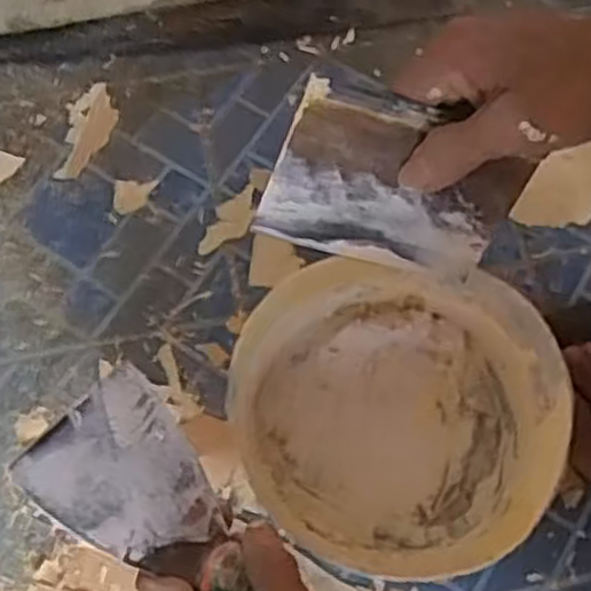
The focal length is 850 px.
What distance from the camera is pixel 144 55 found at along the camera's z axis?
2.110ft

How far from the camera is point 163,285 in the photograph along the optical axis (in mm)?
571

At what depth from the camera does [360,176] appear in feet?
1.311

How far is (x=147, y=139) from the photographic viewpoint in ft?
2.023

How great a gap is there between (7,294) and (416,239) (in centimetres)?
29.1

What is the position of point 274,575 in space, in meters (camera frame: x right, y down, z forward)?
(-0.010, 0.123, 0.385)

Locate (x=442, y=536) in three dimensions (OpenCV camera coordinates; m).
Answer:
(0.086, 0.141, 0.516)

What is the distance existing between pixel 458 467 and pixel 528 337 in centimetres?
9.2

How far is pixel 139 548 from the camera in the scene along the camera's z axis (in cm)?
37.7

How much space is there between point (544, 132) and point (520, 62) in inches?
1.21

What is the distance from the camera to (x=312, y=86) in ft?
1.205

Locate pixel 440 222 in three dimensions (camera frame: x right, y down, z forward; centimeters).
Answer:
(7.1, -3.7, 42.3)

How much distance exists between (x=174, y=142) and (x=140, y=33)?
99 mm

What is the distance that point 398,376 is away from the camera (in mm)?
552

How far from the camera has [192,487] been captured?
0.416 metres

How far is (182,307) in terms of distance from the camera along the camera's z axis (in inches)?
22.35
